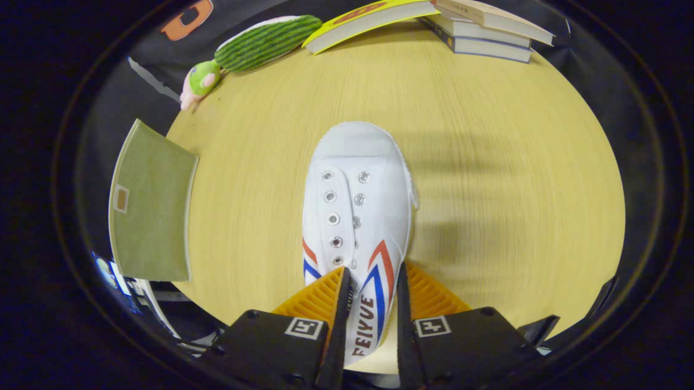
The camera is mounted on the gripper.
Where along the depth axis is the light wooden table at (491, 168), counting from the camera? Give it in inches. 5.5 in.
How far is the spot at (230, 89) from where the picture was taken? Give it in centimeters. 36.6 cm.
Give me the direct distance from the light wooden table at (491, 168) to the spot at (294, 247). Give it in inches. 7.9 in.
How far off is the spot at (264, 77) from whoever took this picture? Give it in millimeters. 318 mm.
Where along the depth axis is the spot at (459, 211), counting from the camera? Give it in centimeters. 14.1 cm.
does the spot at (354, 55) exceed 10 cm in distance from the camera Yes.
